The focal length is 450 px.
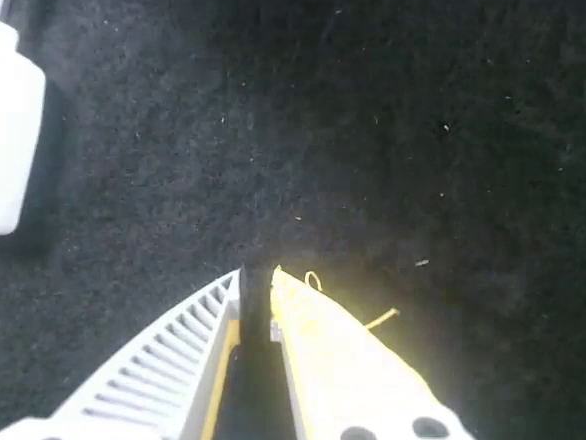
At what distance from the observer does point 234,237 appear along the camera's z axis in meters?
0.13

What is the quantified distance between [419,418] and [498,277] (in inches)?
2.89

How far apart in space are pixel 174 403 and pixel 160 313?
0.184 ft

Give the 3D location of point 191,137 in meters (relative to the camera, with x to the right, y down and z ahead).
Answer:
(-0.030, -0.024, 0.134)

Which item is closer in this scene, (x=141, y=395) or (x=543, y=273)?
(x=141, y=395)

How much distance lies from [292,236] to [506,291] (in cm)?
6.4

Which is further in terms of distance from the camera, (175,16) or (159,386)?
(175,16)

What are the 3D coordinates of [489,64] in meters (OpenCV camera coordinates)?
(0.059, -0.046, 0.137)

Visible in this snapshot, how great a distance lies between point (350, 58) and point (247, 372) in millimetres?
97

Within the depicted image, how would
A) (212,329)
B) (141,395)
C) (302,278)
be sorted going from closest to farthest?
(141,395)
(212,329)
(302,278)

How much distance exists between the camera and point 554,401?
0.13 m

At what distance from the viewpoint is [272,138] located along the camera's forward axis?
13.4 cm

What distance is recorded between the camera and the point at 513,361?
0.13 meters

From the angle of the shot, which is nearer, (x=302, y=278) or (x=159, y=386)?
(x=159, y=386)

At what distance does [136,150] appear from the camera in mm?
134

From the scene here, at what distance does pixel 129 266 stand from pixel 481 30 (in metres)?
0.13

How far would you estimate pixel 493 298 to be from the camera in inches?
5.24

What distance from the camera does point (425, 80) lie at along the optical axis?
136 millimetres

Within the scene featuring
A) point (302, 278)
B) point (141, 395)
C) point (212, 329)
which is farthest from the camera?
point (302, 278)

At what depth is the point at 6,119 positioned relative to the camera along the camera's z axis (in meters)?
0.12

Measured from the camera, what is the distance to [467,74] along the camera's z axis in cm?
13.7

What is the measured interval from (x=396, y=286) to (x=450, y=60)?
0.07 meters

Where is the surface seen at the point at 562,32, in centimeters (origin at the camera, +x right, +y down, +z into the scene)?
(8.1, -5.6, 13.7)
